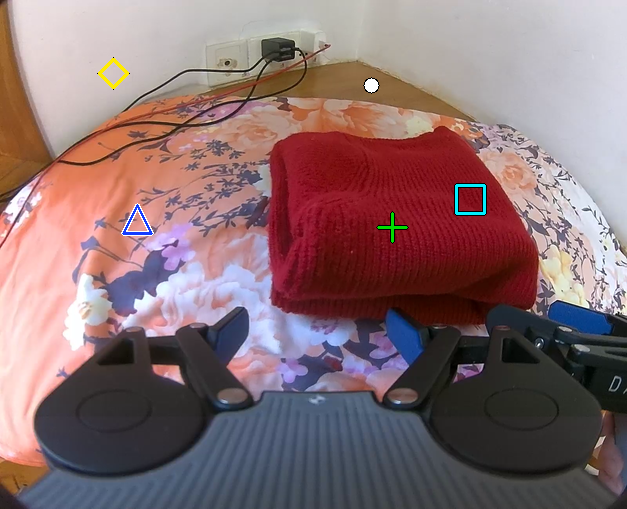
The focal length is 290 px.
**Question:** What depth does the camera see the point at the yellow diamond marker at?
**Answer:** Approximately 34.5 cm

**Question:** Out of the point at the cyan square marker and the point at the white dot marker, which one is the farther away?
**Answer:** The point at the white dot marker

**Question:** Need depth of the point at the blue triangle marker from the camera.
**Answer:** Approximately 28.0 cm

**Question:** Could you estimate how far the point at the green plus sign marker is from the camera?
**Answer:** Approximately 16.5 cm

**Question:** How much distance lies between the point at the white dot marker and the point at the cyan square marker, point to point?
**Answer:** Approximately 48.3 cm

